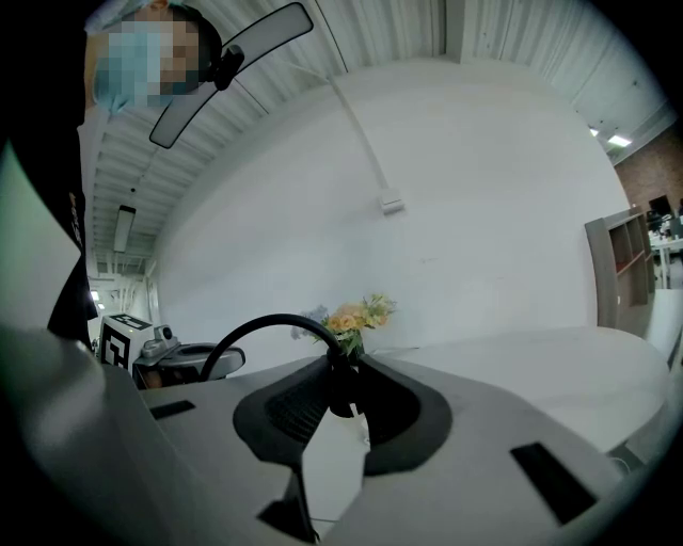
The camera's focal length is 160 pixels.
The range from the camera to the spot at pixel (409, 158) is 61.5 centimeters.
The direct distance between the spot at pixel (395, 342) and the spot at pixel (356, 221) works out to 53.4 centimeters.
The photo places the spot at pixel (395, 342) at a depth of 60.6 centimeters.
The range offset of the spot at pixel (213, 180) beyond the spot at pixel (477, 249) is 60.0 centimeters.
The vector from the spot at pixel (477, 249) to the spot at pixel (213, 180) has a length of 198.1 centimeters.
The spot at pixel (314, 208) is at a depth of 74.6 centimeters.
